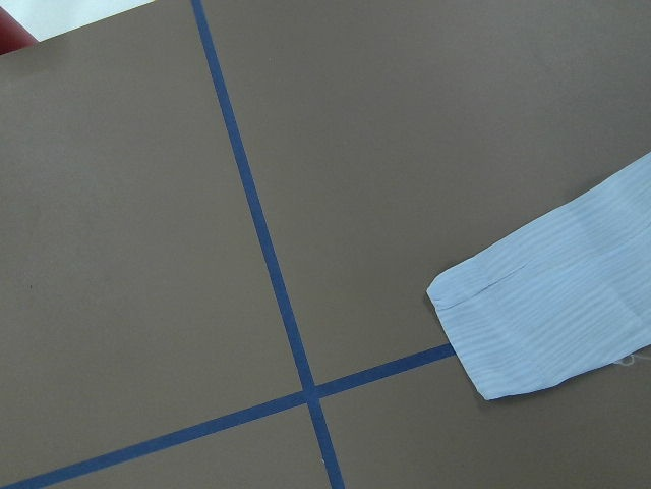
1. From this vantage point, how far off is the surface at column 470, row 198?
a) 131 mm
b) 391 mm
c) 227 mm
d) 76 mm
b
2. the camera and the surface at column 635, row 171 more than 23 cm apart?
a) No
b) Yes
b
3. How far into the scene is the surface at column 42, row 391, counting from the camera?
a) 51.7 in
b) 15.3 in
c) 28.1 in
b
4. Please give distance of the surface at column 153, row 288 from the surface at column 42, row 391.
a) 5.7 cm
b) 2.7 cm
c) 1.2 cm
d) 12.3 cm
d
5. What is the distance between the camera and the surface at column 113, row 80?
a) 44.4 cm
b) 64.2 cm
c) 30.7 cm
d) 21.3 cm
a
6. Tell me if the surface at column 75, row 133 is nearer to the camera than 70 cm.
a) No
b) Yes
b
